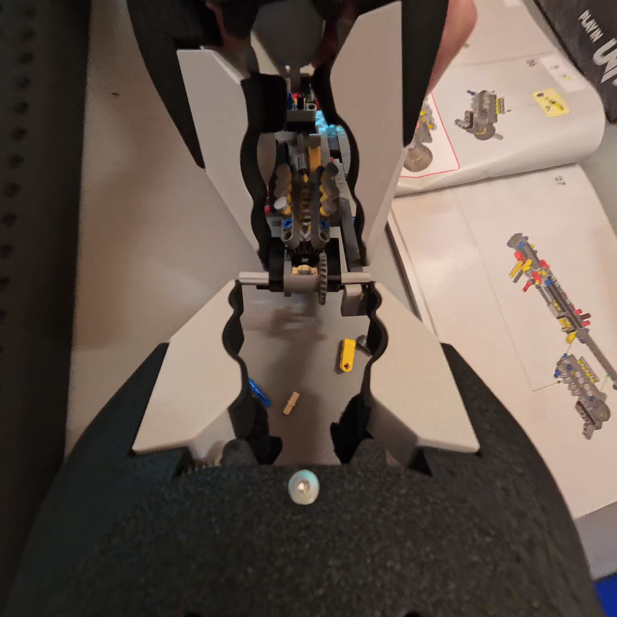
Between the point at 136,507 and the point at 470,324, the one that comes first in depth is the point at 136,507.
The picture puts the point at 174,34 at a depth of 90mm.
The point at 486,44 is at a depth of 249mm.
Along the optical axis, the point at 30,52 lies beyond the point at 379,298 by 76mm.
